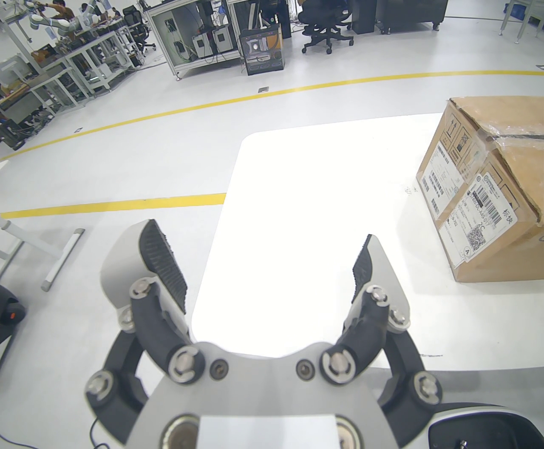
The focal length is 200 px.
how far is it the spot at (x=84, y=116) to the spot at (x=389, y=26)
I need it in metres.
About 4.803 metres

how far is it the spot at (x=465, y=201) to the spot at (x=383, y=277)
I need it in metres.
About 0.301 metres

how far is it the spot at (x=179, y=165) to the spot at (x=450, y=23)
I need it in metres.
About 4.564 metres

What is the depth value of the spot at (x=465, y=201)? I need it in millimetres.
About 275 millimetres

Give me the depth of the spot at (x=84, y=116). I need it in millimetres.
About 3057 millimetres

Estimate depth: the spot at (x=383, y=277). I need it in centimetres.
About 9.4 centimetres

